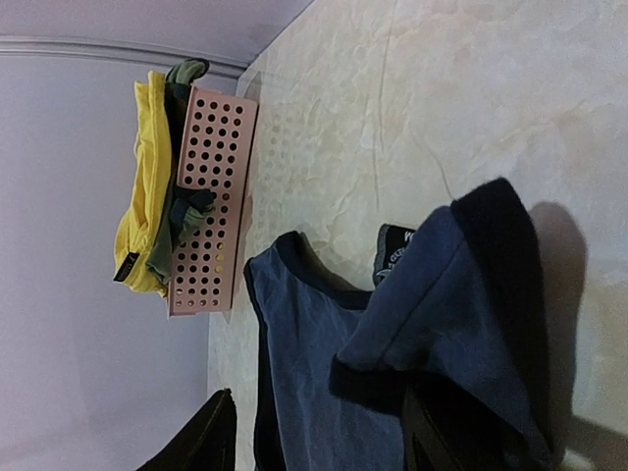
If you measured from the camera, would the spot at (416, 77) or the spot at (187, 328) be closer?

the spot at (416, 77)

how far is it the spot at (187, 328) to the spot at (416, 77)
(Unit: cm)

60.2 cm

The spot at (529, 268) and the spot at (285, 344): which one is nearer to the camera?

the spot at (529, 268)

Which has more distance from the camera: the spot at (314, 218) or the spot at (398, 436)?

the spot at (314, 218)

